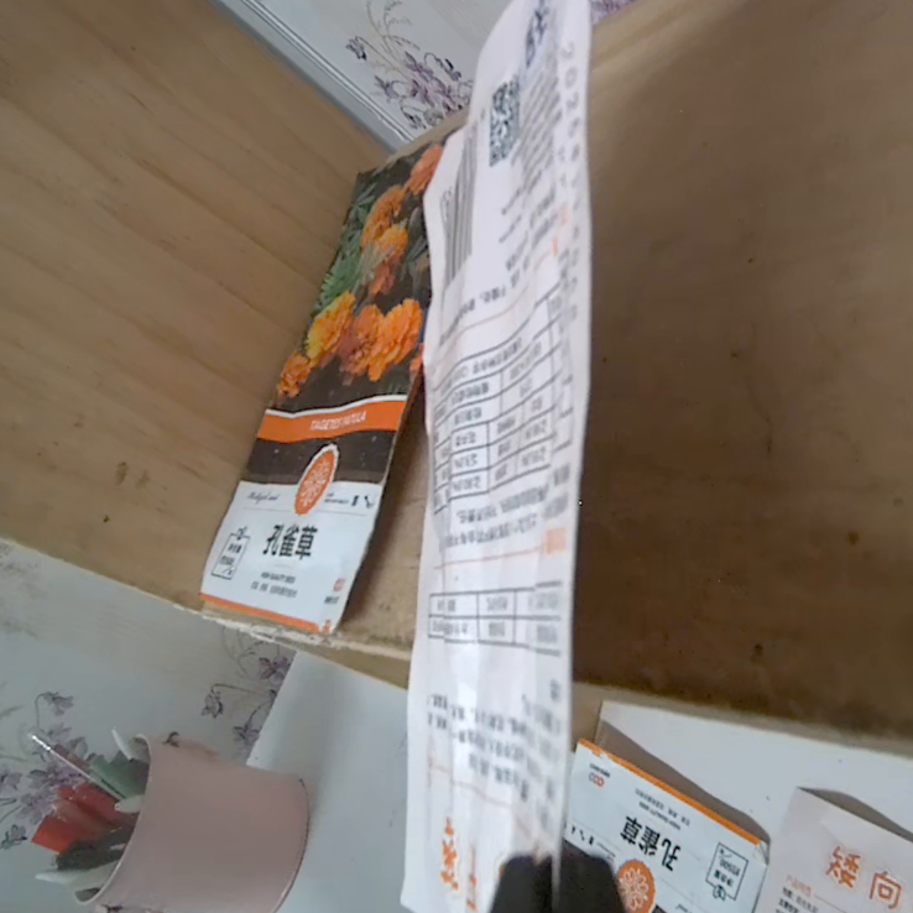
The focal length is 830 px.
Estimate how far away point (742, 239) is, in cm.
17.3
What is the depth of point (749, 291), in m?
0.166
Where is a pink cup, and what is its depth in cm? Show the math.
Location: (223, 815)
Edges: (132, 828), (295, 875)
Size in pixels = √((295 - 132)² + (875 - 828)²) = 170 px
Real size ≈ 11.2 cm
Distance from the camera = focal length × real size / size in pixels = 830 × 11.2 / 170 = 54.7 cm
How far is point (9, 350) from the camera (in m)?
0.267
